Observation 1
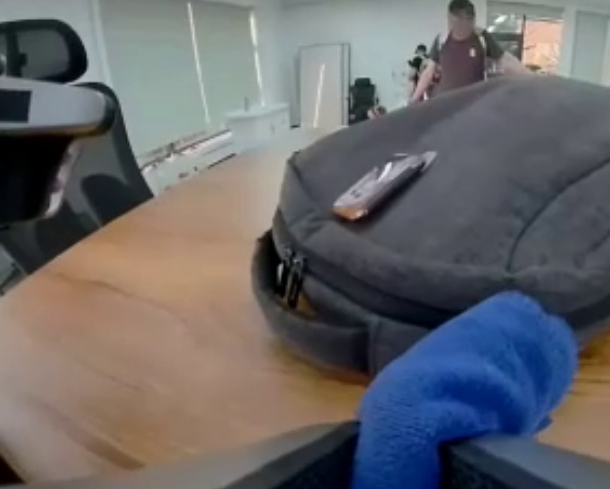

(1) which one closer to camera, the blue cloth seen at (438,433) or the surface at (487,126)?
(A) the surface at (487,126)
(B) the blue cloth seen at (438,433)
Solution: B
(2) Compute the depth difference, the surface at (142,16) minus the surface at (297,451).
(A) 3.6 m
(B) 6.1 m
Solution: A
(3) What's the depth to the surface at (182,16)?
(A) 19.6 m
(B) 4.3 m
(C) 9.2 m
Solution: B
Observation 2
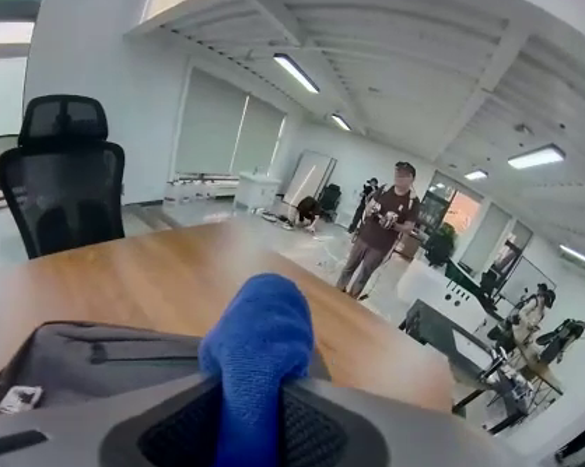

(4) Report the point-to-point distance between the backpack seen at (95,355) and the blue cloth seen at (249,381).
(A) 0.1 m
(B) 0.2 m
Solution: B
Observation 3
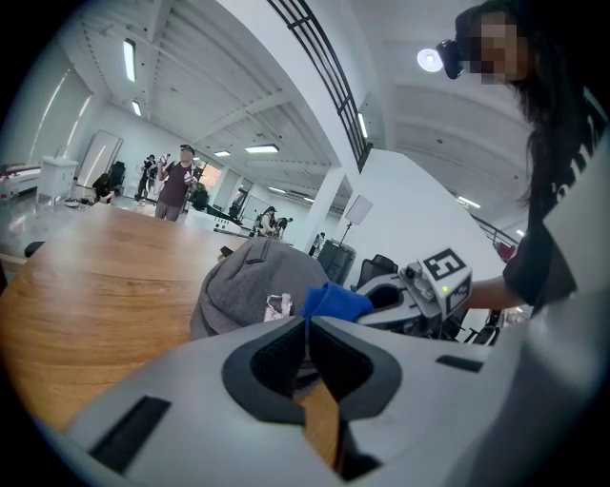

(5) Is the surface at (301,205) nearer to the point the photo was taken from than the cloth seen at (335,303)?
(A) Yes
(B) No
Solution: B
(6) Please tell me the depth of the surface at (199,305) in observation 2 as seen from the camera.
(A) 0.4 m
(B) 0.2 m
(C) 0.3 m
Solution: A
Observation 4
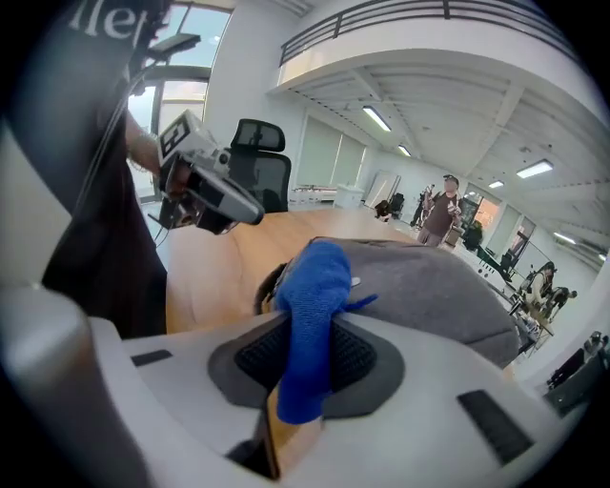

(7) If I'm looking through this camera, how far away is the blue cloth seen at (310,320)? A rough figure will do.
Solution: 0.1 m
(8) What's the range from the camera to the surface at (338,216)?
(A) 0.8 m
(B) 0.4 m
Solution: A
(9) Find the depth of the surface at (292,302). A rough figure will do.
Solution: 0.1 m
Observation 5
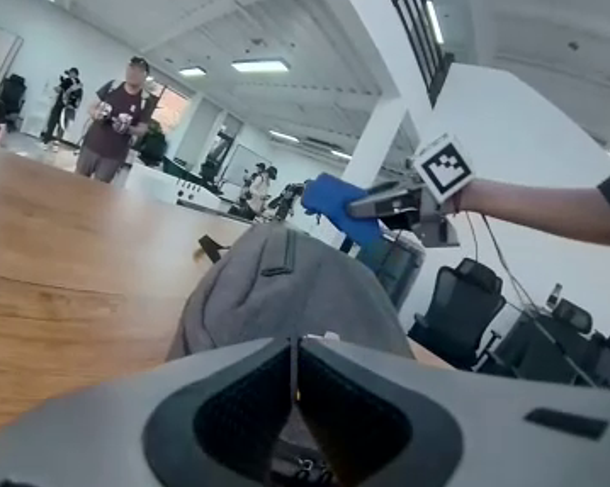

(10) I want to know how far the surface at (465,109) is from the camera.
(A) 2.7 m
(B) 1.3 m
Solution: A
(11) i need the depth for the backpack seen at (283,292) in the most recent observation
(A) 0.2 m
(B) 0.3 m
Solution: B
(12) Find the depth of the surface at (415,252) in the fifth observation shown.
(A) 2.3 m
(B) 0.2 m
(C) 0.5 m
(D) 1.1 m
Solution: A
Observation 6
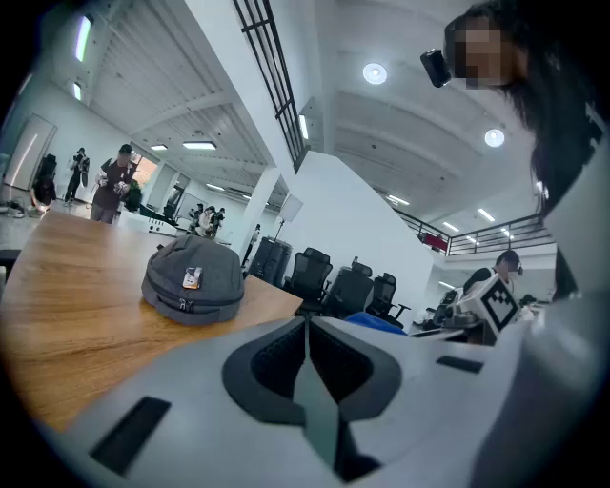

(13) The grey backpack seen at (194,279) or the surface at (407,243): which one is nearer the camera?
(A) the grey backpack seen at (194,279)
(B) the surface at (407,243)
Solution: A
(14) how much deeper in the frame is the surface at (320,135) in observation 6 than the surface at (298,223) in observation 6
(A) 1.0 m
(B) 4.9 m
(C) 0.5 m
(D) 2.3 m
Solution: A
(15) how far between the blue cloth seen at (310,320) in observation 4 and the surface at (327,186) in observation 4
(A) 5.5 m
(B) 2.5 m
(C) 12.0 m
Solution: A
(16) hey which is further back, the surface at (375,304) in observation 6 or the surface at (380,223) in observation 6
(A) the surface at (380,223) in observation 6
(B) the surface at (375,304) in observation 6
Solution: A
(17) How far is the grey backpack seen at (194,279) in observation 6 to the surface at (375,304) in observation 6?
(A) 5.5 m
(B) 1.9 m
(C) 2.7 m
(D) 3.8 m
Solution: C
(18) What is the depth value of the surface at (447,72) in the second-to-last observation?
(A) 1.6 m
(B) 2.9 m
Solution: B
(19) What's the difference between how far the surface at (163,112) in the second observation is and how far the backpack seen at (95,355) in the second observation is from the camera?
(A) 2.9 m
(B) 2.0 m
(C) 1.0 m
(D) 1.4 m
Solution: A
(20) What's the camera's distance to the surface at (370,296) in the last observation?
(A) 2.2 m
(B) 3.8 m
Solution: A
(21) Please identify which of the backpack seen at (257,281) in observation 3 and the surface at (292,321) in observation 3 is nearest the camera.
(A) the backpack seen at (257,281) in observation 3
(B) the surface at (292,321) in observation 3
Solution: B
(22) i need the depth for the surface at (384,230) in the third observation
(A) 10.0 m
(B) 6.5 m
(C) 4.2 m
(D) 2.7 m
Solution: D
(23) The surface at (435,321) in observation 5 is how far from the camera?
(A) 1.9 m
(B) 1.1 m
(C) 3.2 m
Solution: A
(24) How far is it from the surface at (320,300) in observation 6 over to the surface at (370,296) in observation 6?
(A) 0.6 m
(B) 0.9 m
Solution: B
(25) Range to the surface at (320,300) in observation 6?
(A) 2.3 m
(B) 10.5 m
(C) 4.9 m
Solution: A
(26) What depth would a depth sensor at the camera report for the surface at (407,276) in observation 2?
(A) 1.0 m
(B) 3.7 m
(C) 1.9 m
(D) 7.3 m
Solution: B
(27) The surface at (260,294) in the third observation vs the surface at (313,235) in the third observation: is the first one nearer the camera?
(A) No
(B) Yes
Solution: B
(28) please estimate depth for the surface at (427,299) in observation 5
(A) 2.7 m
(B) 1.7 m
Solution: A
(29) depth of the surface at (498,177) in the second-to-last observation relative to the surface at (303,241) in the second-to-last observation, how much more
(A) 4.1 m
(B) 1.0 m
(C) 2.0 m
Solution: C
